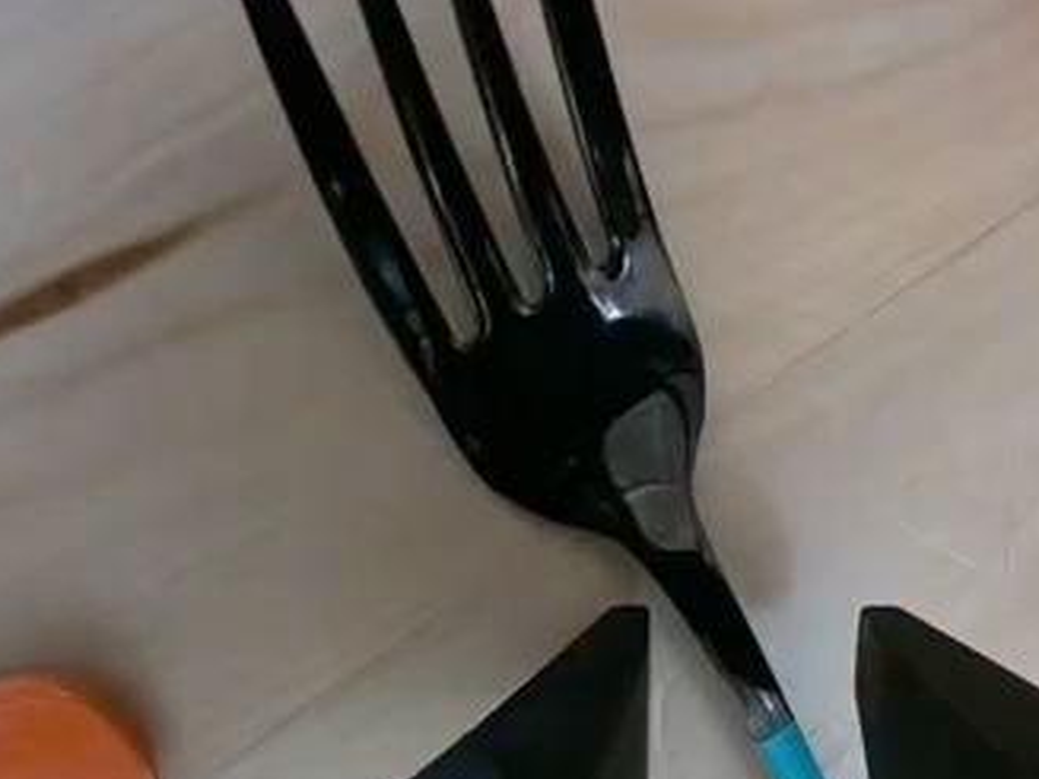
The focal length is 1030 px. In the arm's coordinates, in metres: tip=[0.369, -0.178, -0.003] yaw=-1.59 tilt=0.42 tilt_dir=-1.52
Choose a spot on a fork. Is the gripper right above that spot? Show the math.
Fork: pixel (563, 392)
Going straight down, the gripper lands at: (745, 644)
Gap right in the image ≈ -0.019 m
Gap up in the image ≈ 0.030 m
Image right, in the arm's axes = (cos(yaw), sin(yaw)) = (cos(-1.59), sin(-1.59)) = (-0.019, -1.000)
Image up, in the arm's axes = (-sin(yaw), cos(yaw)) = (1.000, -0.019)
Move = gap right × image right + gap up × image up = -0.019 × (-0.019, -1.000) + 0.030 × (1.000, -0.019) = (0.030, 0.018) m
Target = tip + move = (0.369, -0.178) + (0.030, 0.018) = (0.399, -0.160) m
Length of the move = √(0.030² + 0.018²) = 0.035 m
Lined up (within 0.02 m)? 0.035 ≥ 0.02, so no
